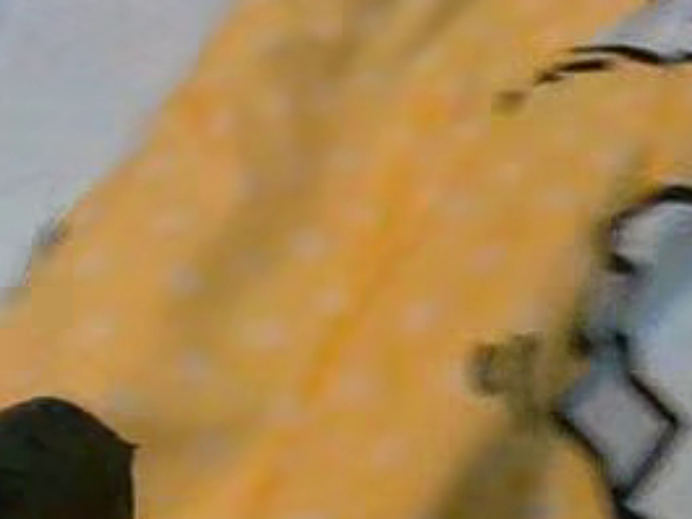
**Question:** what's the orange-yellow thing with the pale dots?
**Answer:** it looks like a piece of spotted fabric with some soft folds in it.

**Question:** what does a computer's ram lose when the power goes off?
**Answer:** the data stored in it

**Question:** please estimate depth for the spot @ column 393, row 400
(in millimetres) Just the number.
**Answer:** 274

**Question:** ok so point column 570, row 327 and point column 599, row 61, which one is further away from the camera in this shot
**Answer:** point column 599, row 61

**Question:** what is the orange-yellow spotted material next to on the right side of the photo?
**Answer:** it's next to a pale grey and white area with bold black outlines.

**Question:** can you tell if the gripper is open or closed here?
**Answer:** no, not enough of the gripper is in view to tell if it's open or closed.

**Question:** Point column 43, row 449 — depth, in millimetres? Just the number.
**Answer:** 89

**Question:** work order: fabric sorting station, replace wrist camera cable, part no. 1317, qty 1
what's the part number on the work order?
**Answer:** the part number is 1317.

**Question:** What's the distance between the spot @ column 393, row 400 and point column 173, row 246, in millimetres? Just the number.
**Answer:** 86

